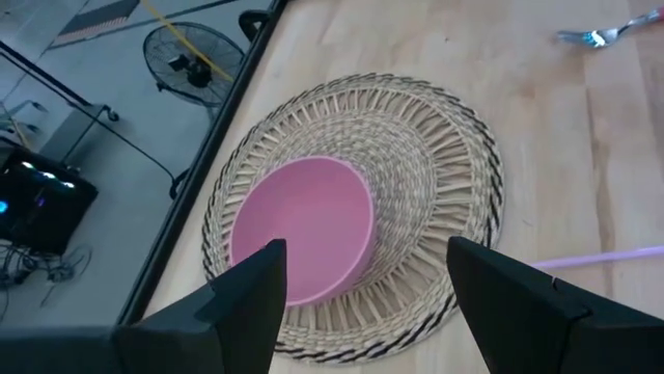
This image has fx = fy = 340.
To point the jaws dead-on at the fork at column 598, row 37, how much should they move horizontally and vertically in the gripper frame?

right by 11.2 in, then up by 3.5 in

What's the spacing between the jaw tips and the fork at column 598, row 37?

17.1 in

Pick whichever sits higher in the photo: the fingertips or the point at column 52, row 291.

the fingertips

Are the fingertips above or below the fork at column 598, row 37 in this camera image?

below

